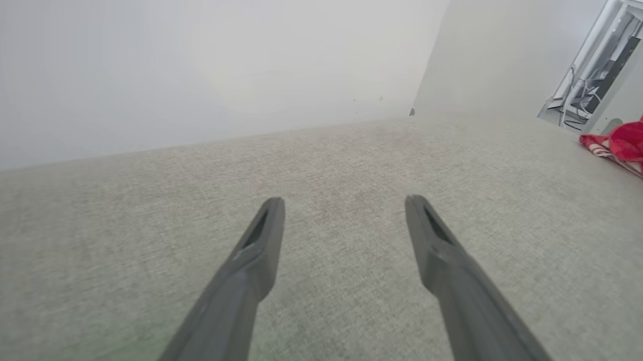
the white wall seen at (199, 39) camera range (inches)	13
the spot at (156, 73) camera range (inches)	12
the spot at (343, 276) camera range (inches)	6
